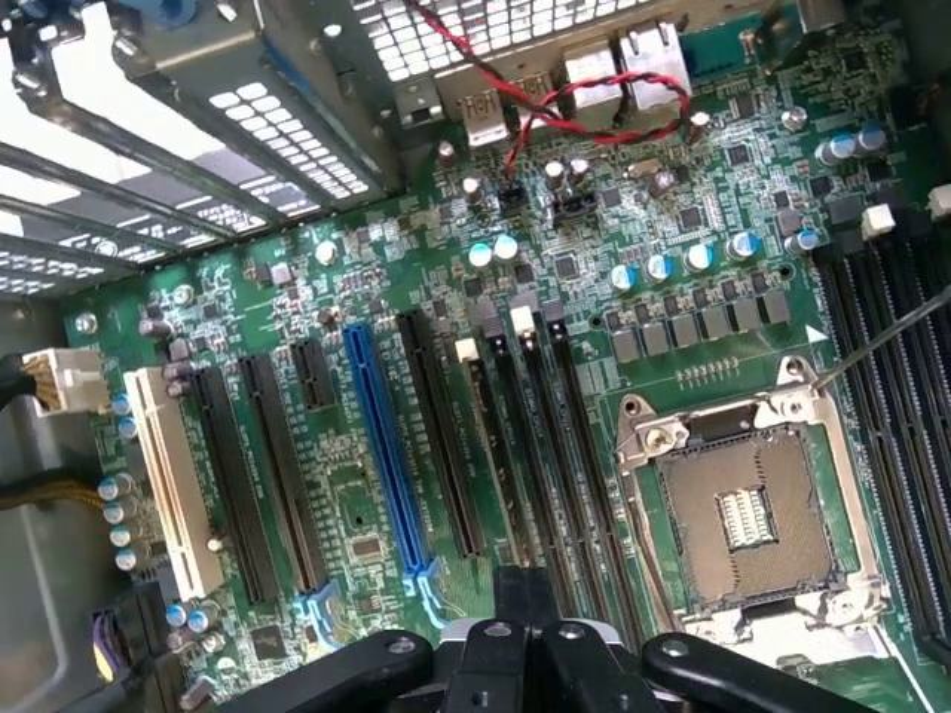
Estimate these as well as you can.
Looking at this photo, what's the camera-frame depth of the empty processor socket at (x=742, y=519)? 20.4 cm
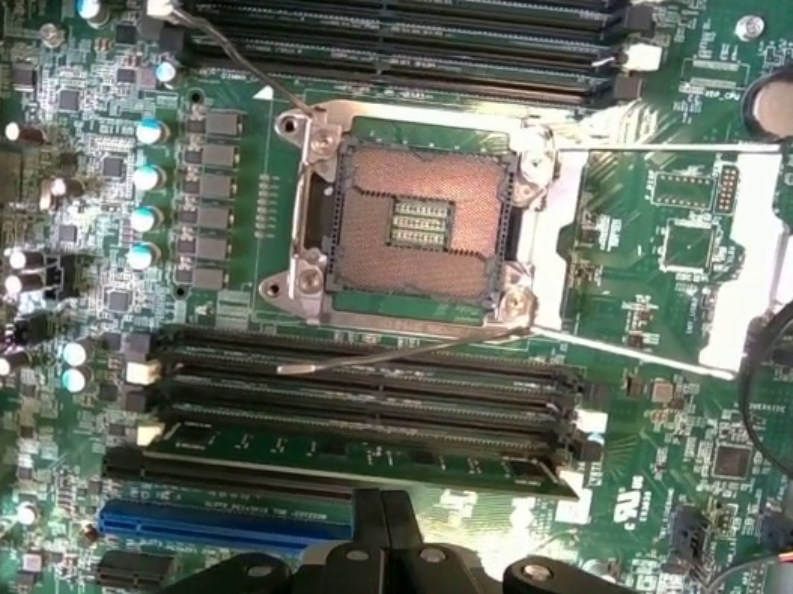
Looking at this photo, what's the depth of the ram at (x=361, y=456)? 19.6 cm
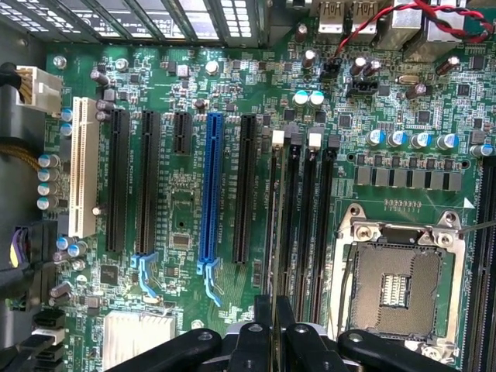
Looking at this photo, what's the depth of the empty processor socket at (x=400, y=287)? 18.6 cm
